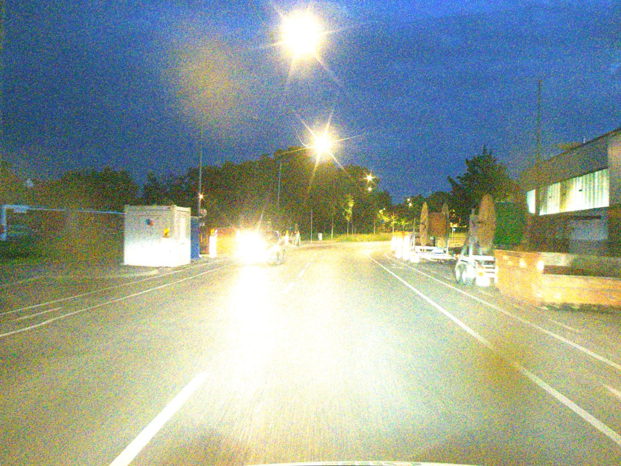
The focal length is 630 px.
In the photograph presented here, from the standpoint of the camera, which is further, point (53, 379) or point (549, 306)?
point (549, 306)

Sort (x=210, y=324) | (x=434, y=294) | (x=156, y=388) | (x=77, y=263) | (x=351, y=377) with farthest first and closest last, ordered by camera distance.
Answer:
(x=77, y=263), (x=434, y=294), (x=210, y=324), (x=351, y=377), (x=156, y=388)

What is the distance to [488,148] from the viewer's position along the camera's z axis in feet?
219

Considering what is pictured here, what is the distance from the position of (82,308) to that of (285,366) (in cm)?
705

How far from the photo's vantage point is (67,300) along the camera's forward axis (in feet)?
47.3

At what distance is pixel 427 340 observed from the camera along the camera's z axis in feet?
29.7

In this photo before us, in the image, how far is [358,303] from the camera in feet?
43.9

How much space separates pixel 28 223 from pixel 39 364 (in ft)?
156

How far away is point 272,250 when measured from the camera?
29263 mm

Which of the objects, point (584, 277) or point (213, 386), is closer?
point (213, 386)

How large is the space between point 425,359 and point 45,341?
5466 millimetres

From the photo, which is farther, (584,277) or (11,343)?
(584,277)

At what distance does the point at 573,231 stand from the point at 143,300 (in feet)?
70.9

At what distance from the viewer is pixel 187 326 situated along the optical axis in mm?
10310

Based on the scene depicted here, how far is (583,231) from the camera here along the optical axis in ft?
90.5

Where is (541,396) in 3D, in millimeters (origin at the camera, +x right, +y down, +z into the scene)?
(2275, 1532, 6080)

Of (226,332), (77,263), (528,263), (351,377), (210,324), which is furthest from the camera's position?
(77,263)

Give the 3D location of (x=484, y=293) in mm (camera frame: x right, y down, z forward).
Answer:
(4641, 1532, 16502)

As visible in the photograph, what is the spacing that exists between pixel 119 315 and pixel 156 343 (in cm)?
333

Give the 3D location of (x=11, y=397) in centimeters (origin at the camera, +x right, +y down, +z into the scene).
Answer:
(-285, 150, 612)

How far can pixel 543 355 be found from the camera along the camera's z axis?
8.20 metres

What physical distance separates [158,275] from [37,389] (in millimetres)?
15054

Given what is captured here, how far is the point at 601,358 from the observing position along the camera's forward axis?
8.22 m
